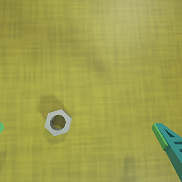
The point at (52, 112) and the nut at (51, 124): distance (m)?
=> 0.011 m
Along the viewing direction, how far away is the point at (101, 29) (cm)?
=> 13.0 cm
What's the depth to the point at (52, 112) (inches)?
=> 4.3 in
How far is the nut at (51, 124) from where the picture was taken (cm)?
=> 11.1 cm
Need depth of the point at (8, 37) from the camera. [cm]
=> 12.6 cm
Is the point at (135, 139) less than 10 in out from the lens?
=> yes
